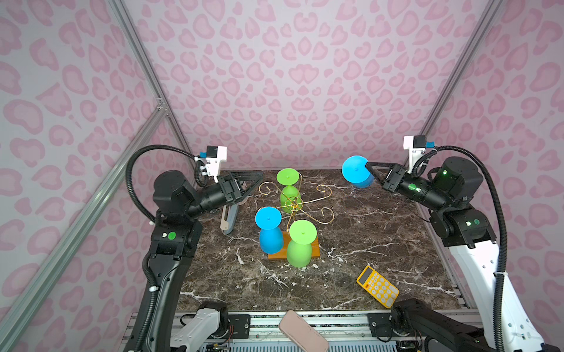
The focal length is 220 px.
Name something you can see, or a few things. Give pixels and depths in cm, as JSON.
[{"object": "gold wire glass rack", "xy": [296, 203], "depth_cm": 68.7}, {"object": "orange wooden rack base", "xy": [315, 248], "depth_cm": 91.8}]
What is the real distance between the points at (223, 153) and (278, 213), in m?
0.234
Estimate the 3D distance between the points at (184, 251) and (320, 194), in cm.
78.2
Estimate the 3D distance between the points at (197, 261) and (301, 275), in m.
0.431
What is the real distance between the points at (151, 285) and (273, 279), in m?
0.534
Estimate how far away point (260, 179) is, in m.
0.510
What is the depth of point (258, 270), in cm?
87.7
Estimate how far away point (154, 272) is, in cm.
40.7
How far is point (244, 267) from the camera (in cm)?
88.8
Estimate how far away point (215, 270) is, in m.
0.879
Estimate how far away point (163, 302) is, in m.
0.391
